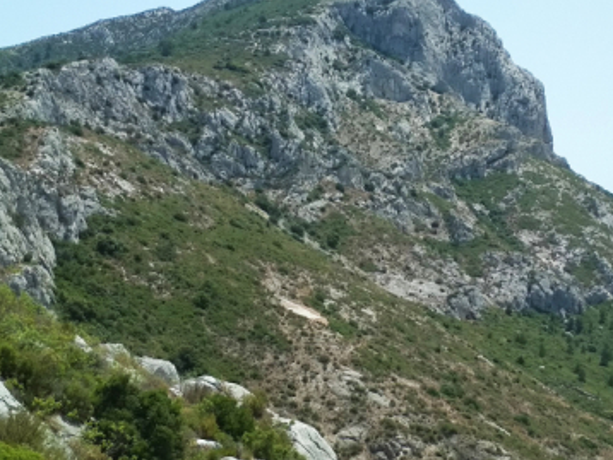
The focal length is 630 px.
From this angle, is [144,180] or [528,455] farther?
[144,180]

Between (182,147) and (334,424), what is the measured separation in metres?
47.9

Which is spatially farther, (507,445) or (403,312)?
(403,312)

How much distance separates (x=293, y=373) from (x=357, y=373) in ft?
15.7

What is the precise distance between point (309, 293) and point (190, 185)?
68.3 feet

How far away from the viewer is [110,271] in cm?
4925

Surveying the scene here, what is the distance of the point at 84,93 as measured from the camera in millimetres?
72103

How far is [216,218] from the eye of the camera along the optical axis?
6439 cm

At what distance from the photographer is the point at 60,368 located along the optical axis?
1374 centimetres

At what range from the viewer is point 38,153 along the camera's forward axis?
53624mm

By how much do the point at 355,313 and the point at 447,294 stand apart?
2482 centimetres

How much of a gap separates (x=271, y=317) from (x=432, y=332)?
18.7 metres

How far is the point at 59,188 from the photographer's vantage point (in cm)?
5267

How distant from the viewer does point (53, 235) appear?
49.7 meters

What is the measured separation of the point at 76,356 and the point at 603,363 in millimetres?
75931

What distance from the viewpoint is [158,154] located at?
73371mm

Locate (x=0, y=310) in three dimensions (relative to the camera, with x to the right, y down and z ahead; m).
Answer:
(-8.12, 2.13, 15.94)

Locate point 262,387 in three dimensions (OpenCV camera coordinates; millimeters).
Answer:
(-2970, 10573, 41846)

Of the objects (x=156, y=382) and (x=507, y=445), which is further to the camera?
(x=507, y=445)

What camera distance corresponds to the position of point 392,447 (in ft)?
127

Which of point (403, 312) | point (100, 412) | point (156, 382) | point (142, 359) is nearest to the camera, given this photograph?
point (100, 412)

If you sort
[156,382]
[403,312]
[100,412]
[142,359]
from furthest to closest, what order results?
1. [403,312]
2. [142,359]
3. [156,382]
4. [100,412]

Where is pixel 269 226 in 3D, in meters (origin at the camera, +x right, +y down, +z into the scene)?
(-4.30, -0.34, 71.65)
